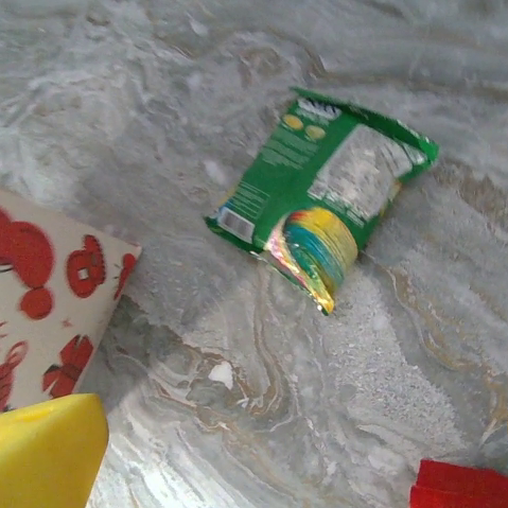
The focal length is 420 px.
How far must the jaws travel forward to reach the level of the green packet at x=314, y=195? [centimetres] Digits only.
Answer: 21.9
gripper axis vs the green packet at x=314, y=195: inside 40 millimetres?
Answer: Yes
